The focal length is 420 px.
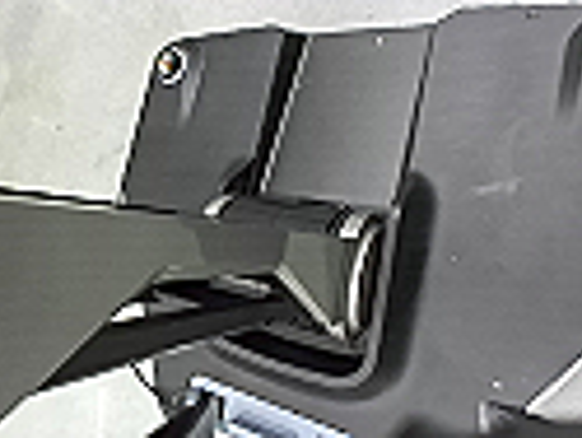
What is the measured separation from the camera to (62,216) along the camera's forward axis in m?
0.151

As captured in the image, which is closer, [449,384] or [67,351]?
[67,351]

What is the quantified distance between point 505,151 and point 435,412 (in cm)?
24.8

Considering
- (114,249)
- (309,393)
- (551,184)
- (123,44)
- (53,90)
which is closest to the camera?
(114,249)

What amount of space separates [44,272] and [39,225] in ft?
0.053

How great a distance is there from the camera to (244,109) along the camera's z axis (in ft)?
1.812

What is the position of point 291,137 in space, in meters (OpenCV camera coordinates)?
(0.000, -0.107, 0.549)

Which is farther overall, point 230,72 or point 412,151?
point 230,72

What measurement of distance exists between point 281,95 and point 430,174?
23.7cm

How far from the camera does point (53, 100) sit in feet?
3.919

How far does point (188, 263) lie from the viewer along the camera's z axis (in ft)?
0.701

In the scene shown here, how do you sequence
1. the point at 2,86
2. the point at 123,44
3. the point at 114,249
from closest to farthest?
the point at 114,249 → the point at 123,44 → the point at 2,86

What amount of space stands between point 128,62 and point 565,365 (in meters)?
1.095

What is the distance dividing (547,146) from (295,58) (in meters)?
0.333

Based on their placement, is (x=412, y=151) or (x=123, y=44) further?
(x=123, y=44)

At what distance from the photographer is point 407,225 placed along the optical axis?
414 millimetres

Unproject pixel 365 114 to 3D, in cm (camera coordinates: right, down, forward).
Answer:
(9.1, -12.8, 51.2)

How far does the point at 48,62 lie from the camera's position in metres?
1.218

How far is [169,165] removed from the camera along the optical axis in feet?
1.957

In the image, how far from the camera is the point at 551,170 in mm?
374

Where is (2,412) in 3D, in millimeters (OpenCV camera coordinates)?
(-107, 72, 157)

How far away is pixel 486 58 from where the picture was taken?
0.421m

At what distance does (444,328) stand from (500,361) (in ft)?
0.169
